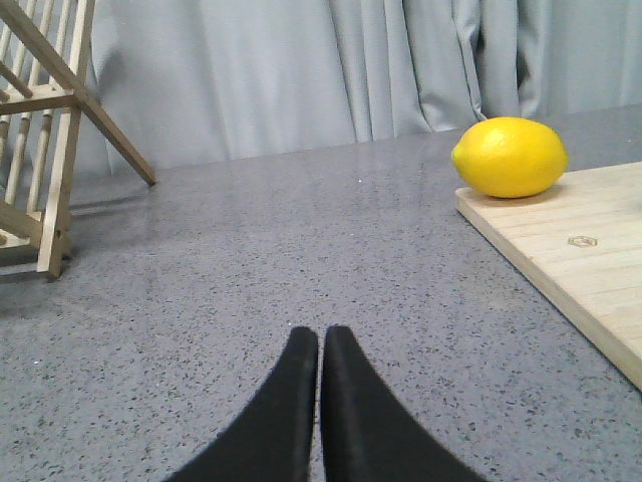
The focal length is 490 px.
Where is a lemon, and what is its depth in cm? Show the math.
Position in the image: (510, 156)
Endpoints: (510, 116), (510, 198)
Size in the image = 198 - 116 = 82 px
Real size ~ 6.3 cm
Distance = focal length * real size / size in the image = 490 * 6.3 / 82 = 37.6 cm
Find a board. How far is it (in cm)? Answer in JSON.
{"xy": [572, 251], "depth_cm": 31.1}
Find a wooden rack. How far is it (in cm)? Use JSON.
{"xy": [45, 130], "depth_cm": 49.8}
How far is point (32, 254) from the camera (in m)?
0.442
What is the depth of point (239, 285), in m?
0.365
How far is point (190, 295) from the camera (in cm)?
36.2
